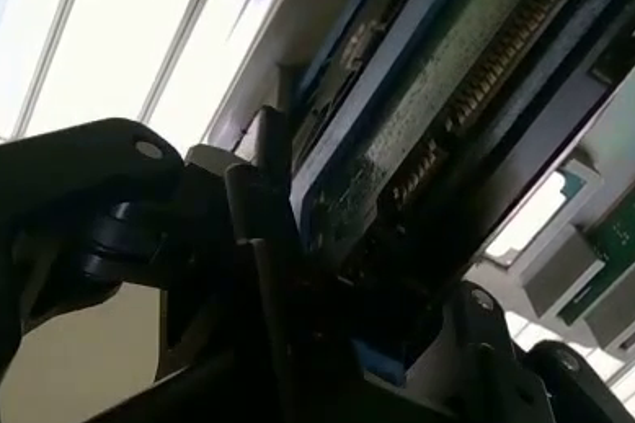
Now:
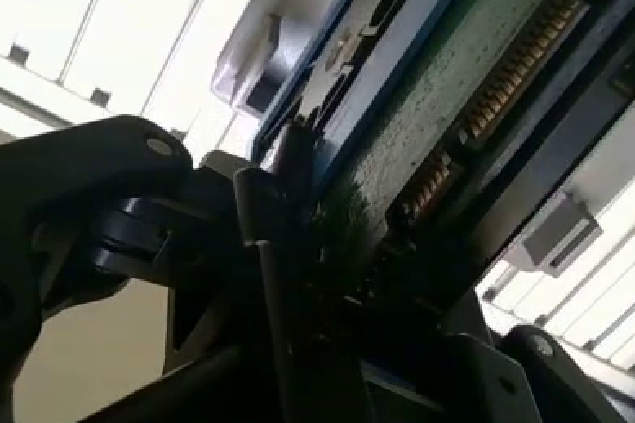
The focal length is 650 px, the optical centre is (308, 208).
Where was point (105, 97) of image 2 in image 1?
hidden
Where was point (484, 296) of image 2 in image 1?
hidden
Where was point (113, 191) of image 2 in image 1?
on the gripper
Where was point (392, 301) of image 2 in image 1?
moved
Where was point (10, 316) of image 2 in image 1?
on the gripper
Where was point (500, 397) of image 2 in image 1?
on the gripper
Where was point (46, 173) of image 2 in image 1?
on the gripper
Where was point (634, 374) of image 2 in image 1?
out of view
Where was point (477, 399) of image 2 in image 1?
on the gripper
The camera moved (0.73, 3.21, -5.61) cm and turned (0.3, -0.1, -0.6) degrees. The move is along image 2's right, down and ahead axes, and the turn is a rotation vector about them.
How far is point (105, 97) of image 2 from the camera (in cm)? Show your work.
Match in image 1: hidden, so can't triangulate
Estimated depth ~ 31.4 cm
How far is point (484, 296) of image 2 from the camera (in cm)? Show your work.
Match in image 1: hidden, so can't triangulate
Estimated depth ~ 37.3 cm
